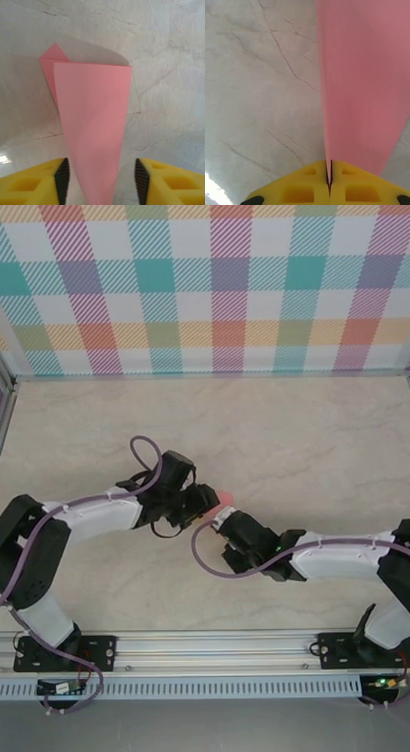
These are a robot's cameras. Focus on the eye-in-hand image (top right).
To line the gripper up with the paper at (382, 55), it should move thirty millimetres to the right and thirty-eight millimetres up.
